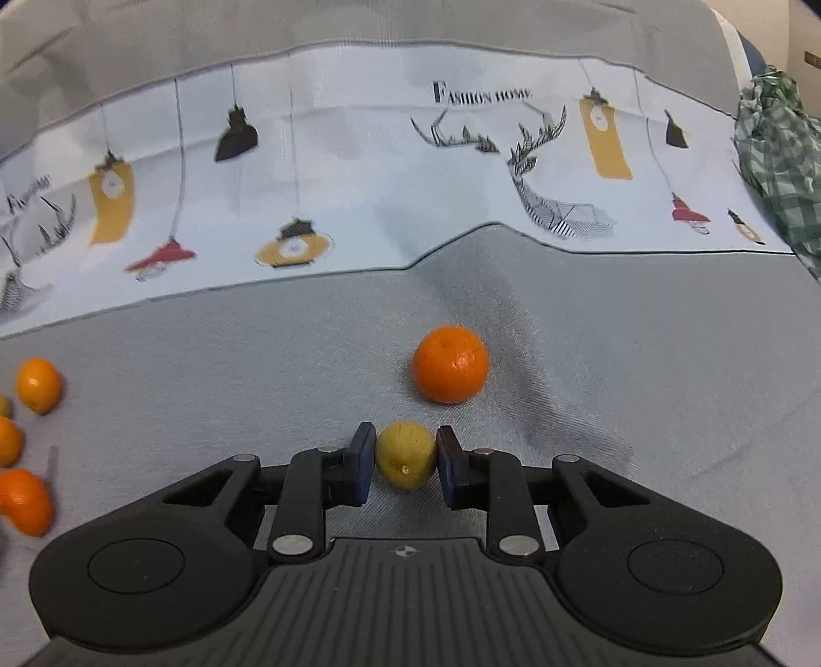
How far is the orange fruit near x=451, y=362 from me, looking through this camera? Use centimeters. Roughly 18 centimeters.
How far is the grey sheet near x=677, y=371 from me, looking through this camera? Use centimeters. Roughly 20 centimeters.
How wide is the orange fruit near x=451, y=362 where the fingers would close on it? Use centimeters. Just about 4 centimeters.
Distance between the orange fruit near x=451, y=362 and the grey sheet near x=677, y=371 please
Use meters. Approximately 0.15 meters.
